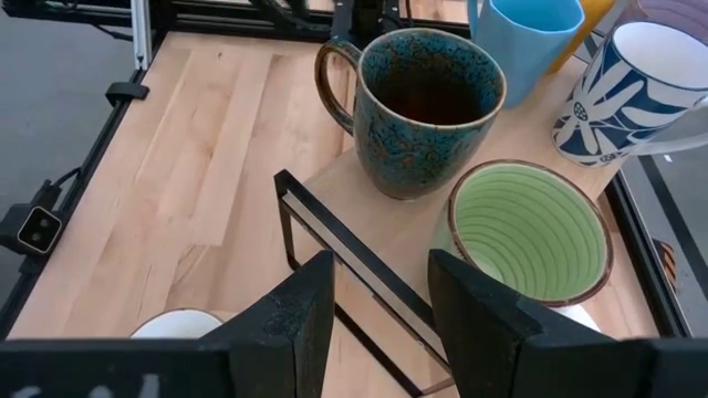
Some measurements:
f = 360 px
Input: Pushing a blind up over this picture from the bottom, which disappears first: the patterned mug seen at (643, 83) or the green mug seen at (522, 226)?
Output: the green mug
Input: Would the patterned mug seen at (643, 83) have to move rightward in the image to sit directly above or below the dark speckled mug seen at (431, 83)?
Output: no
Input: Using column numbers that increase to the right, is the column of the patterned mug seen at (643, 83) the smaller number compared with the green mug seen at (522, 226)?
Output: no
